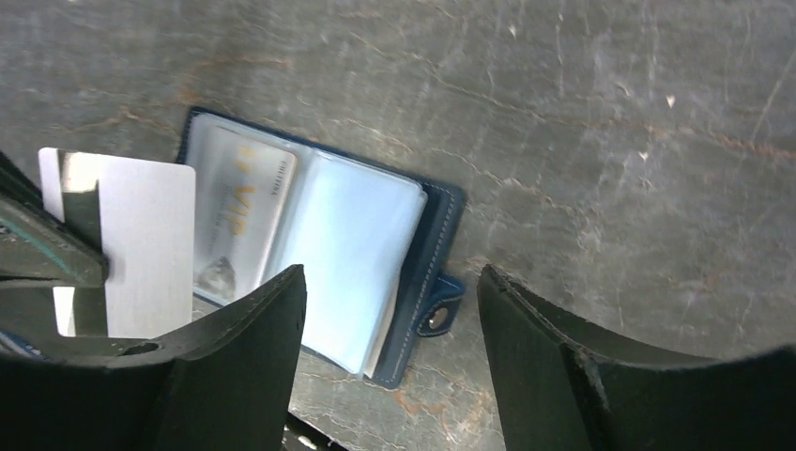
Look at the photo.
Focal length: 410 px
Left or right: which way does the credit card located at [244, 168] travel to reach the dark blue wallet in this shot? Right.
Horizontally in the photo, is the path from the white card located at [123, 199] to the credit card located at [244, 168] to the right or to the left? Right.
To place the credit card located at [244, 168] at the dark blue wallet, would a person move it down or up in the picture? Down.
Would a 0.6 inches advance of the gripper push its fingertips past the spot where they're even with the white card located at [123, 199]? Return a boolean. False
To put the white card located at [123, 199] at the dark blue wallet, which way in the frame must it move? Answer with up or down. Down.
